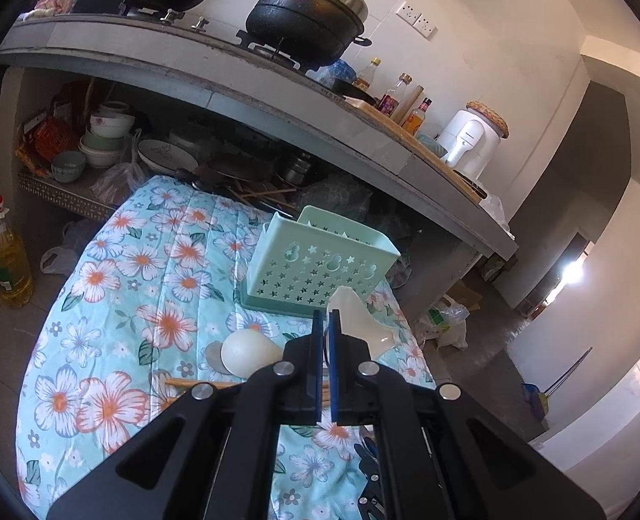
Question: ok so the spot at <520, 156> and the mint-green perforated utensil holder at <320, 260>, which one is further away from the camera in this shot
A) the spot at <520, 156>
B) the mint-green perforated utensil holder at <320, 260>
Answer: A) the spot at <520, 156>

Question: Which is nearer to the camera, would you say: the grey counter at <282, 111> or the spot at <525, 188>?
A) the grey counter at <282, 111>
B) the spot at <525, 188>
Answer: A) the grey counter at <282, 111>

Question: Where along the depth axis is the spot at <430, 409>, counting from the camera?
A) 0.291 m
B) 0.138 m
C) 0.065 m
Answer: C) 0.065 m

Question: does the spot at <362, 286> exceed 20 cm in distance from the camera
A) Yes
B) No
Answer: A) Yes

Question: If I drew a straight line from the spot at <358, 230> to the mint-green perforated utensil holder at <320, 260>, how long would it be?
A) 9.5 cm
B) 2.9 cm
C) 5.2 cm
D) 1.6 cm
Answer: A) 9.5 cm

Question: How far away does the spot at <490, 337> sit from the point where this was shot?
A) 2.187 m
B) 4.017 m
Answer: A) 2.187 m

